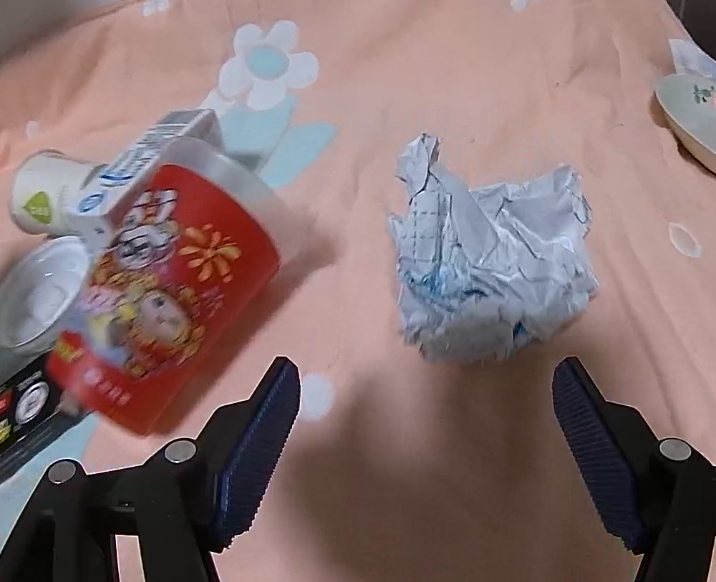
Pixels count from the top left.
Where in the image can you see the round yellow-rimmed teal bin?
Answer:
not in the image
Point to a crumpled paper ball.
Answer:
[491, 257]
